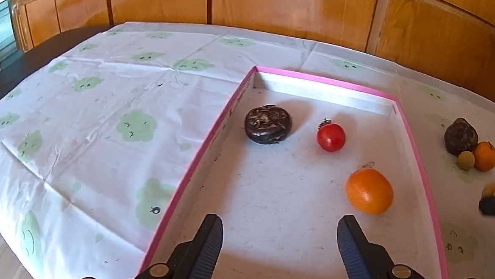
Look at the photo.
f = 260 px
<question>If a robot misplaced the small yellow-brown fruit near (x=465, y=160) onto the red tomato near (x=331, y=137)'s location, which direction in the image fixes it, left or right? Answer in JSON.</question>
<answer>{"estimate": "right"}</answer>
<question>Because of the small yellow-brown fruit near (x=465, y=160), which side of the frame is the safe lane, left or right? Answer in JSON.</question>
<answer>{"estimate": "left"}</answer>
